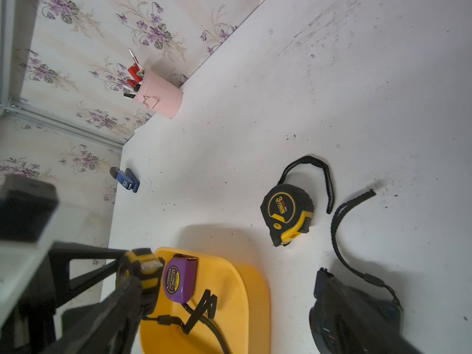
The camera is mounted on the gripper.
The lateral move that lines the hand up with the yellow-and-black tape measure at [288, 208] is 0.072m to the right.
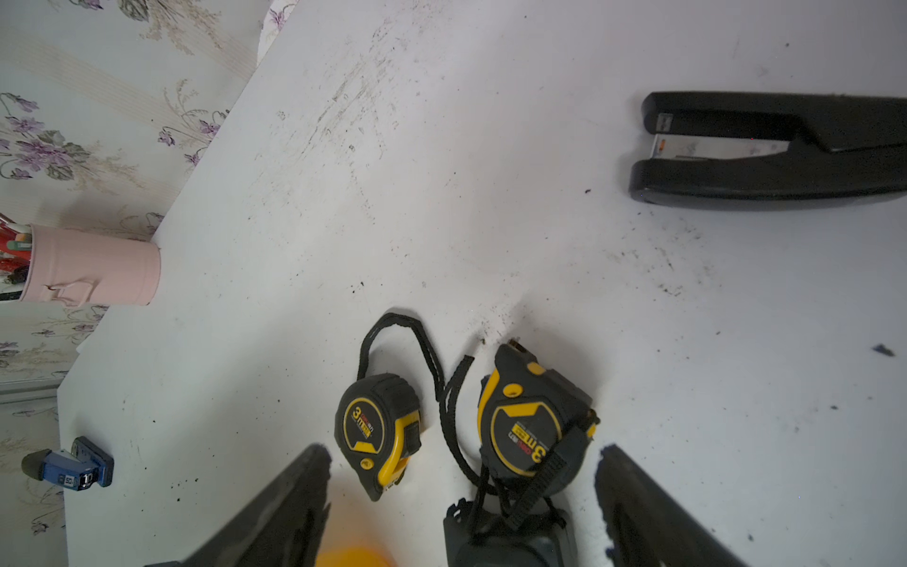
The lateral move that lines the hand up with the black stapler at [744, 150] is 0.133m to the right.
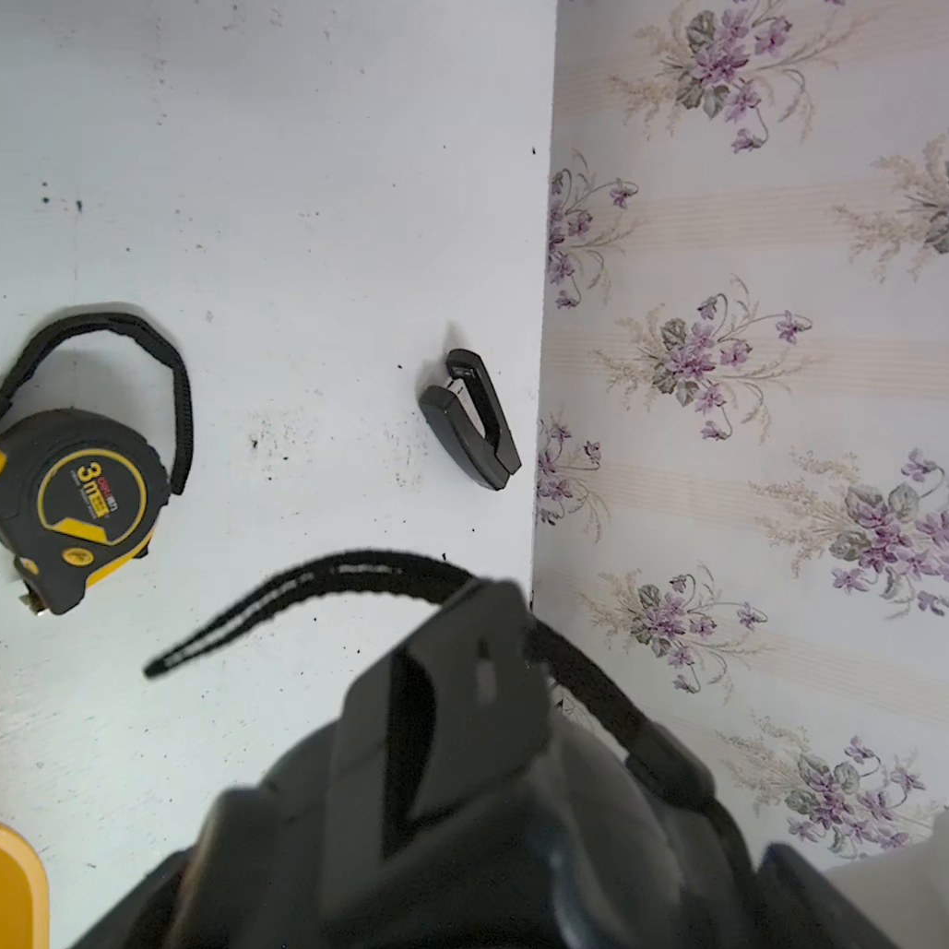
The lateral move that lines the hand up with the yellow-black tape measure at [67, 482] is 0.160m to the left.
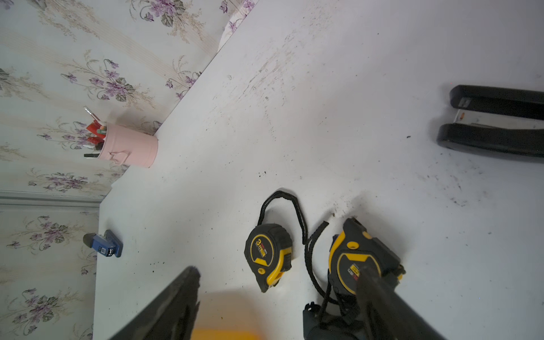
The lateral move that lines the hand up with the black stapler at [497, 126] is 0.176m to the right.
